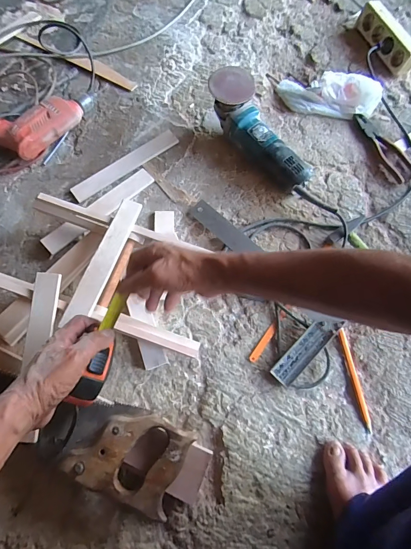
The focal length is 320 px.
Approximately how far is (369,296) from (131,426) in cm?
37.3

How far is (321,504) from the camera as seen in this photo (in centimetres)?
48.2

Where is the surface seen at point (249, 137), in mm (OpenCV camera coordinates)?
(88, -273, 645)

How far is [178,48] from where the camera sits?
2.630 ft

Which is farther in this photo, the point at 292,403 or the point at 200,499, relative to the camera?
the point at 292,403

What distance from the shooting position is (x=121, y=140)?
706 mm

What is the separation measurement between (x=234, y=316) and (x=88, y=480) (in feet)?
1.080

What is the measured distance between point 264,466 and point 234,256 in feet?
1.170

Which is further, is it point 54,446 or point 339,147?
point 339,147

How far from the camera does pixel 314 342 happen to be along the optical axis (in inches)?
21.62

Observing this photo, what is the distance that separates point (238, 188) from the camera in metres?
0.668

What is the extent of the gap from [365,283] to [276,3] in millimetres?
941

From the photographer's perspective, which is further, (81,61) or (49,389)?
(81,61)

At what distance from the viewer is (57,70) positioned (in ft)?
2.527

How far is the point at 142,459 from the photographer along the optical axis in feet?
1.552

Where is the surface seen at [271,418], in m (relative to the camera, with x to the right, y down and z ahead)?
(0.108, 0.234, 0.526)

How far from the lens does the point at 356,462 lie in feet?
1.600

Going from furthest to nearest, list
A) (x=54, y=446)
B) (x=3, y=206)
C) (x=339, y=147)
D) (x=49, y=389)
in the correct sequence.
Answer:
(x=339, y=147), (x=3, y=206), (x=54, y=446), (x=49, y=389)

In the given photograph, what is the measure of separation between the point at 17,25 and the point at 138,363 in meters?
0.901

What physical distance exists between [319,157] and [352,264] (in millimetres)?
507

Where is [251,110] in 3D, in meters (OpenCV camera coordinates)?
(0.092, -0.329, 0.650)

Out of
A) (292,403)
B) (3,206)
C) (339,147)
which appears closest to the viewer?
(292,403)

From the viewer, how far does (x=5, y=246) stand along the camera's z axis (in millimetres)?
619
